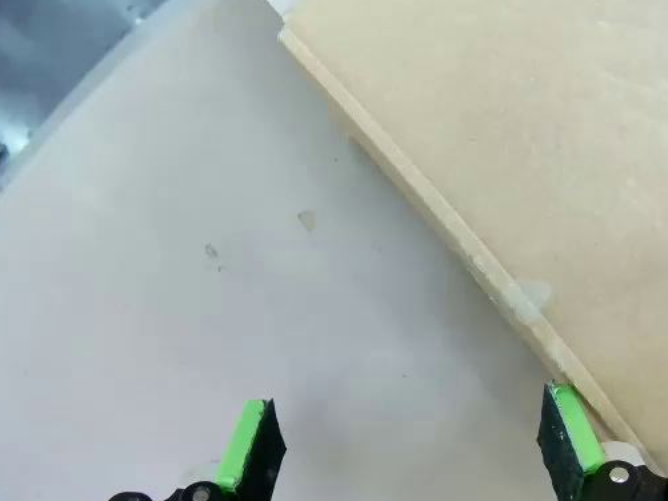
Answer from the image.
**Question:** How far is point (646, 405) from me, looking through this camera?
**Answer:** 11.2 cm.

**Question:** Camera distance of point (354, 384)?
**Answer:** 24.0 cm.

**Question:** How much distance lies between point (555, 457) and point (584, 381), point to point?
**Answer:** 2.5 cm.

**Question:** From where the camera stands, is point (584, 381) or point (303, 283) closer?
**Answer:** Point (584, 381).

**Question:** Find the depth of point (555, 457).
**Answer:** 11.3 cm.

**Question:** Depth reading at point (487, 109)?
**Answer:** 12.3 cm.

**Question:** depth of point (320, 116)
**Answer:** 26.5 cm.

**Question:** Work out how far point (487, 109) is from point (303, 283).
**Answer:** 15.3 cm.

